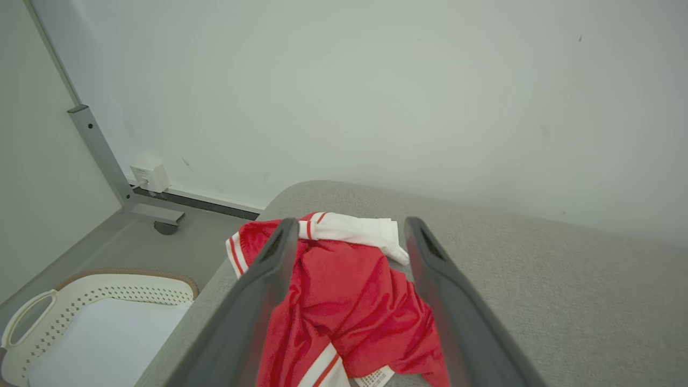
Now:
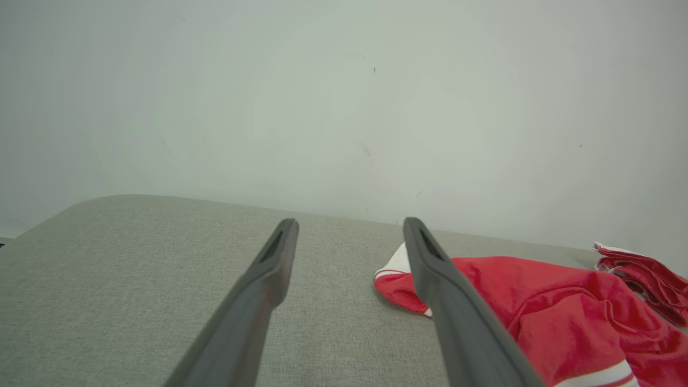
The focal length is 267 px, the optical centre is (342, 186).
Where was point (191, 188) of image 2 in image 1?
[355, 168]
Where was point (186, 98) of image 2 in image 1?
[359, 85]
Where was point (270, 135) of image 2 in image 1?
[438, 119]
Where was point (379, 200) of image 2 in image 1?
[551, 190]
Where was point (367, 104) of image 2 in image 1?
[561, 83]
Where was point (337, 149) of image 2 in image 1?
[512, 134]
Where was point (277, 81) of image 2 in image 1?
[455, 63]
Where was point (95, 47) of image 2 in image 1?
[282, 42]
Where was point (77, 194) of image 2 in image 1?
[263, 168]
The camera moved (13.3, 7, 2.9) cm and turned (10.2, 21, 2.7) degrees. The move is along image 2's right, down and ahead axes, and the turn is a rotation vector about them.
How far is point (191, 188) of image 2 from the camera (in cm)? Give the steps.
Match in image 1: (355, 168)
Lens distortion: small
Corrected for the turn = (355, 168) rotated by (-10.2, -21, -2.7) degrees = (254, 218)
Parallax in x = 254 - 191 = 63 px
Pixels from centre = 254 - 342 = -88 px
Depth = (focal length * move right - pixels from centre * move ahead) / parallax = (267 * 13.3 - (-88) * 2.9) / 63 = (3551.1 - (-255.2)) / 63 = 3806.3 / 63 = 60.4 cm
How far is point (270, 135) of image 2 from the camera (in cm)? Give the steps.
Match in image 1: (438, 119)
Lens distortion: small
Corrected for the turn = (438, 119) rotated by (-10.2, -21, -2.7) degrees = (333, 169)
Parallax in x = 333 - 270 = 63 px
Pixels from centre = 333 - 342 = -9 px
Depth = (focal length * move right - pixels from centre * move ahead) / parallax = (267 * 13.3 - (-9) * 2.9) / 63 = (3551.1 - (-26.1)) / 63 = 3577.2 / 63 = 56.8 cm
